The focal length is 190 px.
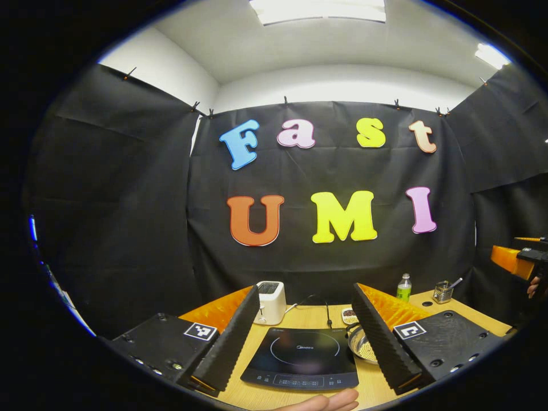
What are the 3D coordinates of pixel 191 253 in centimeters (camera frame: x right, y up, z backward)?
(-47.9, -30.0, -93.2)

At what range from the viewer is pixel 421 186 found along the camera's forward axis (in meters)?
0.76

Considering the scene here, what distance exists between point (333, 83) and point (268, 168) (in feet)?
3.72

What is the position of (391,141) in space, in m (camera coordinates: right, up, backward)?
(0.707, 0.468, -0.899)

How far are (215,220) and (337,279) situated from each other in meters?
0.72

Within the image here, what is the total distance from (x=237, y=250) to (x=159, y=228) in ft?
1.43

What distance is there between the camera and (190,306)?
79.4 cm

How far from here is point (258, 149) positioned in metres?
1.02

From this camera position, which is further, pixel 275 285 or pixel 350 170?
pixel 350 170

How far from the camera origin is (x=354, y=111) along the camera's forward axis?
1.00m

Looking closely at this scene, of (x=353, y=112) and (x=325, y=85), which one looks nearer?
(x=353, y=112)

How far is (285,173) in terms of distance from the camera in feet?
3.18

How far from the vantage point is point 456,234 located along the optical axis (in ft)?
2.08

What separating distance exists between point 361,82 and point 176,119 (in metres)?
1.52

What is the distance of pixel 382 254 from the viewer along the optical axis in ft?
2.49

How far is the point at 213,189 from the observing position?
39.25 inches

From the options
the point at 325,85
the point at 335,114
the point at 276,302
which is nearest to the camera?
the point at 276,302

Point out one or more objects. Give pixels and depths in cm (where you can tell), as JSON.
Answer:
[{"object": "black induction cooktop", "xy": [301, 356]}, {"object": "utensil", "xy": [443, 292], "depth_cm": 42.2}, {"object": "small dish", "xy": [349, 314], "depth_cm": 56.1}, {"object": "white toaster", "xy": [270, 302], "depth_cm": 55.3}, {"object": "pot", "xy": [358, 341]}, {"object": "green bottle", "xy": [403, 287], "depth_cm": 48.5}]
